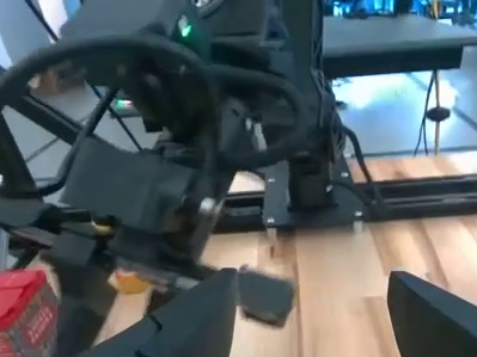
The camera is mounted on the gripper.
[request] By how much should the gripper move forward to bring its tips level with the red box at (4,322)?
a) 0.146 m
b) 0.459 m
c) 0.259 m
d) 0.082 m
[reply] a
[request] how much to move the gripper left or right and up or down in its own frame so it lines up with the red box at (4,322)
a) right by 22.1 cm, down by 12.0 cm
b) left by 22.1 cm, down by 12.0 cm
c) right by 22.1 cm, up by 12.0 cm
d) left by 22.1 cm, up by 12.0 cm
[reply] b
